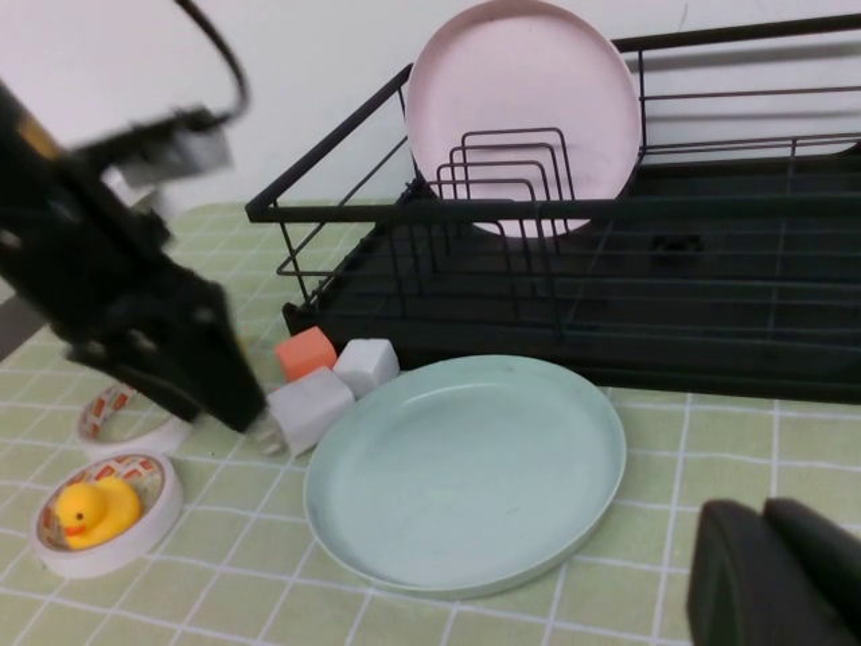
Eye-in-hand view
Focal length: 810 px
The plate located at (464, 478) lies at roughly 46.8 cm from the camera.
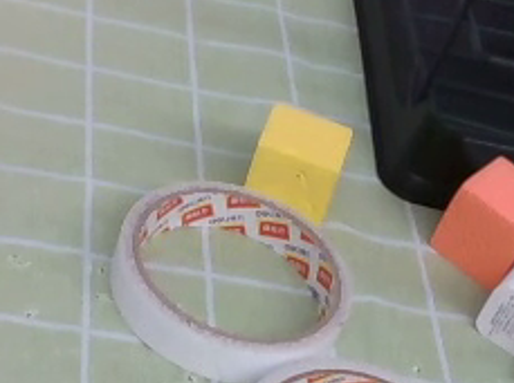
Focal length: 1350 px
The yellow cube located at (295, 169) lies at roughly 54.4 cm from the camera.
